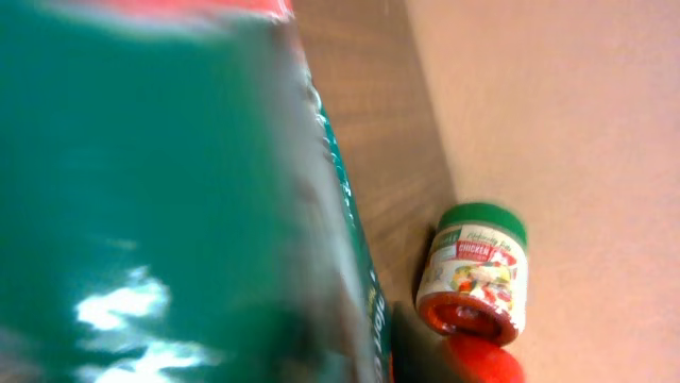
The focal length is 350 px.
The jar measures 0.06 meters across.
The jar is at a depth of 0.21 meters.
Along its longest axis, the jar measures 0.09 meters.
